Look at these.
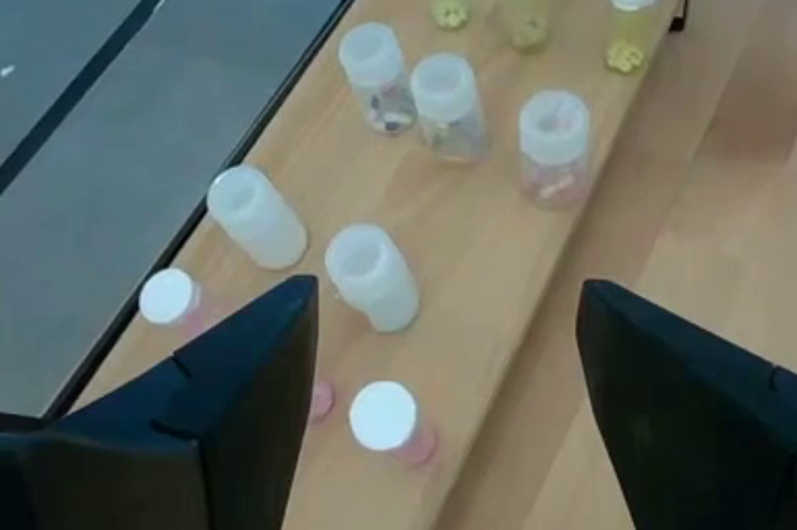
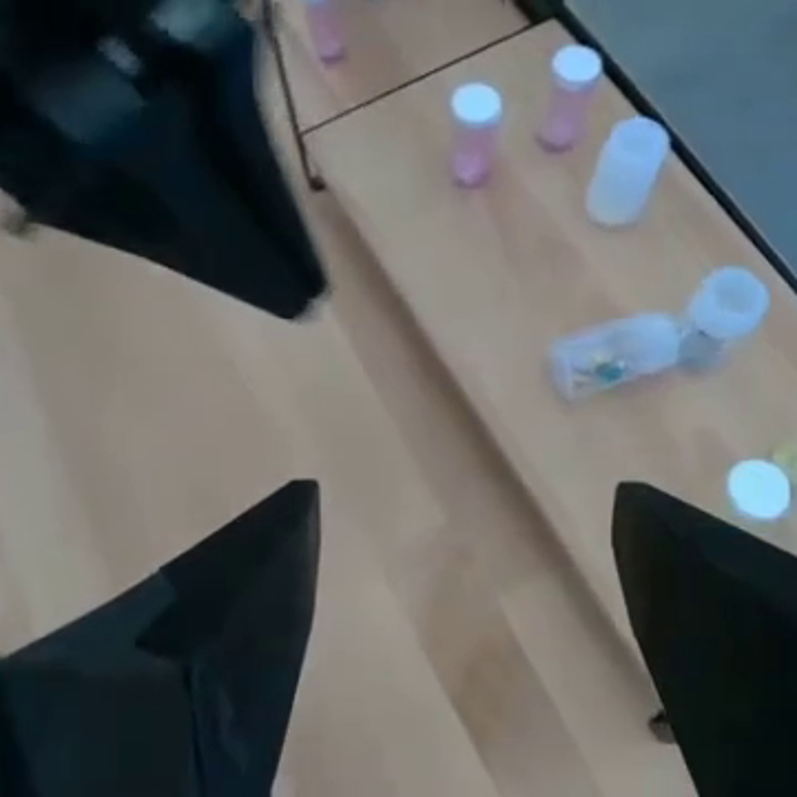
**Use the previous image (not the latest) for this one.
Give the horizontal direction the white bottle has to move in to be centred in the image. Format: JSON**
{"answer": "right"}

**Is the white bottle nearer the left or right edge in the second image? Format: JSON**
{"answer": "right"}

